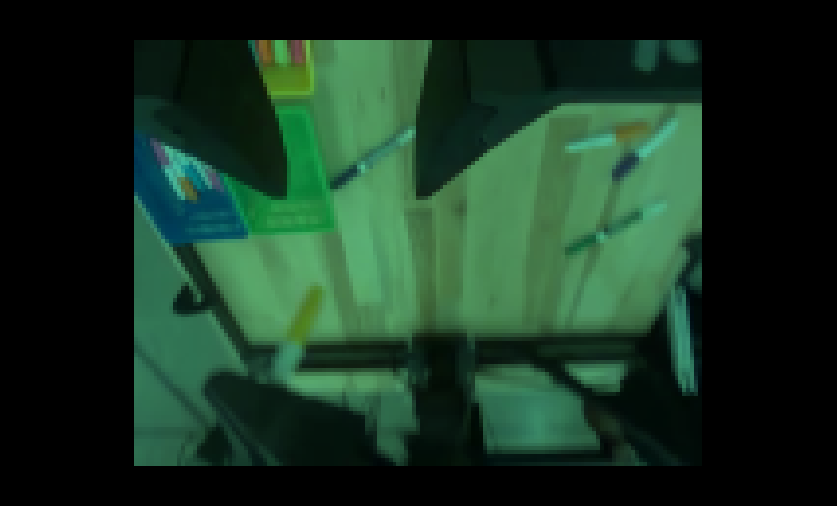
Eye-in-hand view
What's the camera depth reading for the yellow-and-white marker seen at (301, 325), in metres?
0.220

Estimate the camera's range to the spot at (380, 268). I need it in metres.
0.580

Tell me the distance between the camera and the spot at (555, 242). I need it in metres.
0.552

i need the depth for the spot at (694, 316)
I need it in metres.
0.688

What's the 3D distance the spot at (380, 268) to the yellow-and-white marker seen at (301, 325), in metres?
0.361

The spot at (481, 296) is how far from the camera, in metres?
0.624

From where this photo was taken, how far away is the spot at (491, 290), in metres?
0.616

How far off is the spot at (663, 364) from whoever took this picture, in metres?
0.639

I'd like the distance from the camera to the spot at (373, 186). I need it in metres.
0.483

